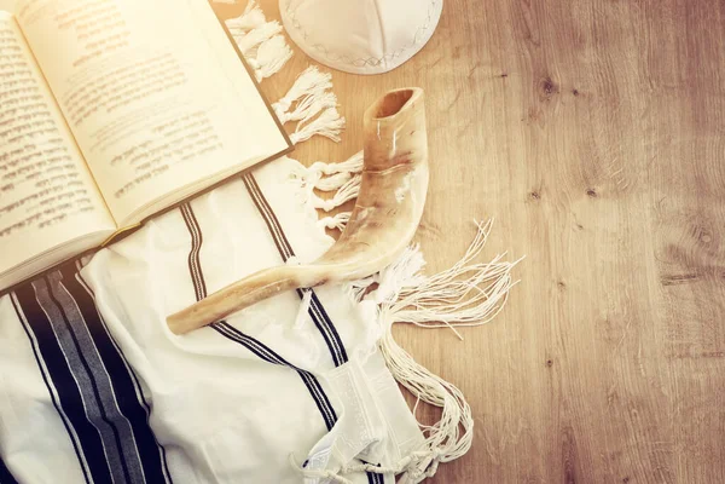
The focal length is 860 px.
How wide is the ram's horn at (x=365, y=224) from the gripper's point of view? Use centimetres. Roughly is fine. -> 5 cm
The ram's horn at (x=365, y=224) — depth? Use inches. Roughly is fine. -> 29 in
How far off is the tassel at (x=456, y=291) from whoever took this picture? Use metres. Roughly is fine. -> 0.77 m
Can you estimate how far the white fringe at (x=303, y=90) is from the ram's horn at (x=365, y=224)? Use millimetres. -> 156 mm
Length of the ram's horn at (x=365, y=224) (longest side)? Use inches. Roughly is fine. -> 11 in
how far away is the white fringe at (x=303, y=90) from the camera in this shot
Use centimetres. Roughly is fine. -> 81 cm
